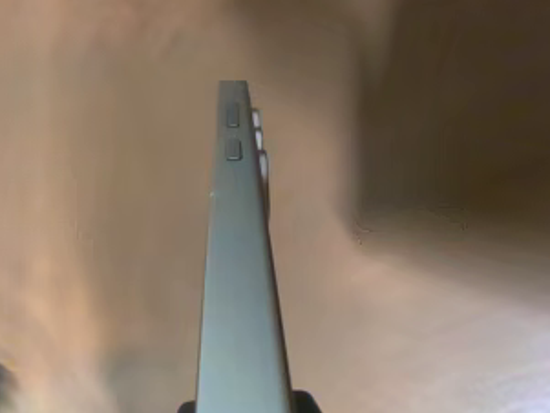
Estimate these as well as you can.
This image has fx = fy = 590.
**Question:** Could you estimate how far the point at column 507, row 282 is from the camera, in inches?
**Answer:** The depth of the point at column 507, row 282 is 6.6 inches.

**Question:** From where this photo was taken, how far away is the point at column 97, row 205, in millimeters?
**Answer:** The camera sees the point at column 97, row 205 at a depth of 382 millimeters.

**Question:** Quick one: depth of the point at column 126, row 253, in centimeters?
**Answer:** The camera sees the point at column 126, row 253 at a depth of 34.9 centimeters.

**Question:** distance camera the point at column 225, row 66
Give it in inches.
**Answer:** The depth of the point at column 225, row 66 is 10.7 inches.

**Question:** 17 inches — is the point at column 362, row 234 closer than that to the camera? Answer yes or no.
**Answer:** yes

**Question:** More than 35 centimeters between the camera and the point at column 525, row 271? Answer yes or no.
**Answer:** no

